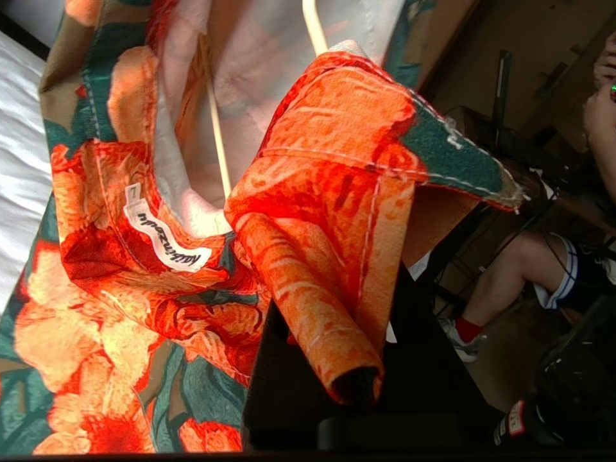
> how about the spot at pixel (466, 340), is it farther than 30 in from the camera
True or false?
true
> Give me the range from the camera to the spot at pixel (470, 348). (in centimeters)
147.2 cm
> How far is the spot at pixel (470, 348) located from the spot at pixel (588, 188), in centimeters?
67.0 cm
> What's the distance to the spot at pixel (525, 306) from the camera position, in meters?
1.424 m
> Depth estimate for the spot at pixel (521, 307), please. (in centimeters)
141.8 cm
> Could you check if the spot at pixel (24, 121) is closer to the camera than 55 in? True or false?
true
